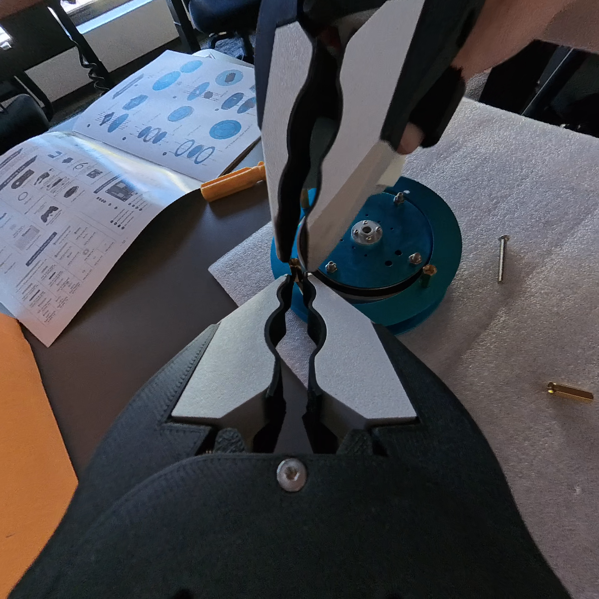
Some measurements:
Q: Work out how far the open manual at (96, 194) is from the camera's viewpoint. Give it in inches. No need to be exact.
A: That's 10 in.
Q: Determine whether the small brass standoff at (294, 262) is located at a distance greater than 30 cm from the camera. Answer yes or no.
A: No
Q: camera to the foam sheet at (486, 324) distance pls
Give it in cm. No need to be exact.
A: Looks like 15 cm.
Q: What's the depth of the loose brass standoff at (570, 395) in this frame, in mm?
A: Looks like 124 mm.
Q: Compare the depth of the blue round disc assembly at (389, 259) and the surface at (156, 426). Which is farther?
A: The blue round disc assembly at (389, 259) is farther.
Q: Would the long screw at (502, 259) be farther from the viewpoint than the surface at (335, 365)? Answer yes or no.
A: Yes
